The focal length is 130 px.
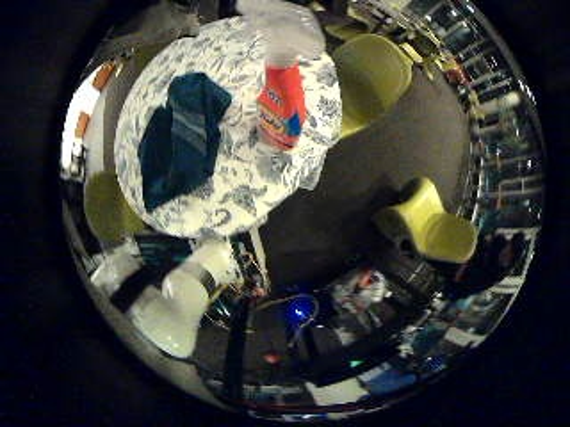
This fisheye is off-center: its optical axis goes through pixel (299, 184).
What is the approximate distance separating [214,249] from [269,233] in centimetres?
79.5

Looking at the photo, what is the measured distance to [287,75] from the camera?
115 mm

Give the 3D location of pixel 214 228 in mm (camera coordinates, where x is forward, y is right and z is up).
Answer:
(280, -215, -122)

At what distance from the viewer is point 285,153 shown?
0.33 meters

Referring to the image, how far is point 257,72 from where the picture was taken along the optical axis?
0.32 m

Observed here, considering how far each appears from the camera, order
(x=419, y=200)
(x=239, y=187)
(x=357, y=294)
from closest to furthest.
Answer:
(x=239, y=187) < (x=357, y=294) < (x=419, y=200)

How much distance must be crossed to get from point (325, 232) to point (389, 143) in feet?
3.97

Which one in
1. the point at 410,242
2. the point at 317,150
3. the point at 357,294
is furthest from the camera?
the point at 410,242

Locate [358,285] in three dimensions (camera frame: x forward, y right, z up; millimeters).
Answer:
(804, 431, -820)

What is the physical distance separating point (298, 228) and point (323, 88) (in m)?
1.01

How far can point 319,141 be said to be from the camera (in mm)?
344

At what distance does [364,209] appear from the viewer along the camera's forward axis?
1224mm

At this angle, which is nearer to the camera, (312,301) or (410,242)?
(312,301)

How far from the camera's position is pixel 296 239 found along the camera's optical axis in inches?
42.45

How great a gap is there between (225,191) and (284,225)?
33.61 inches

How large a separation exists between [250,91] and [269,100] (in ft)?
0.78

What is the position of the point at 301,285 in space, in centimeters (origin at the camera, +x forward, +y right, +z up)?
(104.1, -0.7, -99.7)

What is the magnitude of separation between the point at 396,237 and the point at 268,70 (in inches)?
56.80

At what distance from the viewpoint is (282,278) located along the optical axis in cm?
102.2

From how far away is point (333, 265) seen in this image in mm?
1120

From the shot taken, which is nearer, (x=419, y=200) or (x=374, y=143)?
(x=419, y=200)

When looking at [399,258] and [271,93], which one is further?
[399,258]

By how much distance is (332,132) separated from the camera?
353 mm
